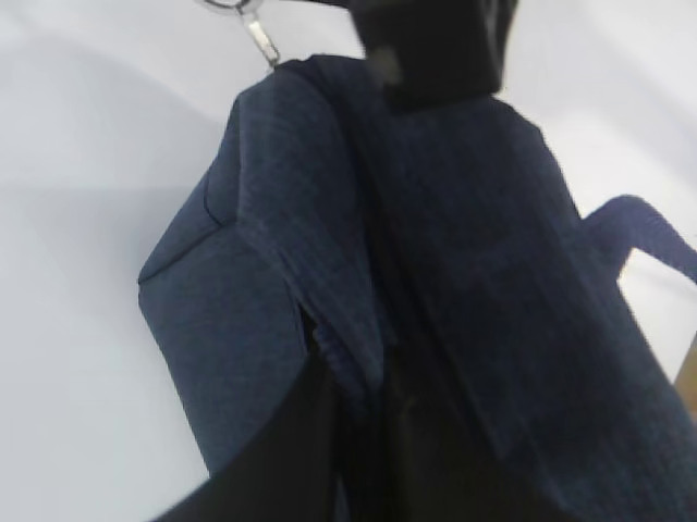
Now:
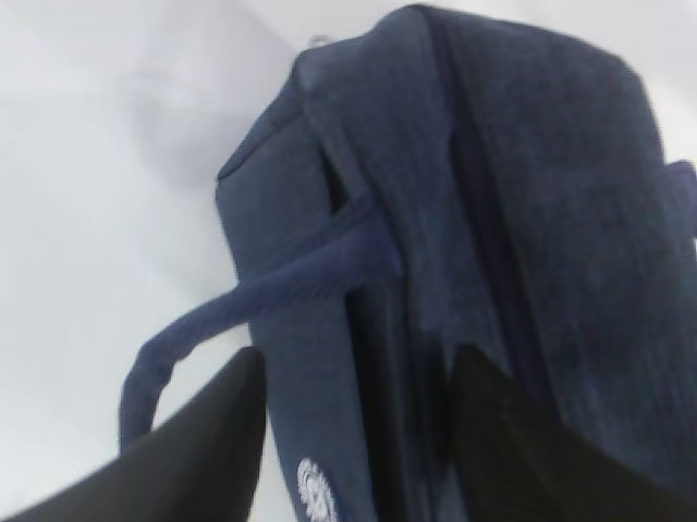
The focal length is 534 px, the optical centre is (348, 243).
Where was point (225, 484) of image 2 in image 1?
on the gripper
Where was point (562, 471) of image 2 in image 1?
on the gripper
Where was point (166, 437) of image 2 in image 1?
on the gripper
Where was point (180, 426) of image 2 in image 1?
on the gripper
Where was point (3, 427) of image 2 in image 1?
out of view
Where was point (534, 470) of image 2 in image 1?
on the gripper
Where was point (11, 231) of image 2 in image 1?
out of view
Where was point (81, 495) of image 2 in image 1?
on the gripper
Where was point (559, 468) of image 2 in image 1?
on the gripper
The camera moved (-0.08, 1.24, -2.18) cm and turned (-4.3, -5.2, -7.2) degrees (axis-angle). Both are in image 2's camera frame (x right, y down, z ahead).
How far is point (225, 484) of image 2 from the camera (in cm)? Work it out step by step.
Match in image 1: it moves with the camera, so can't triangulate
Depth by eye ≈ 8.8 cm
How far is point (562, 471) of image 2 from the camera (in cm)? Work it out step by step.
Match in image 1: it moves with the camera, so can't triangulate
Depth by eye ≈ 7.2 cm
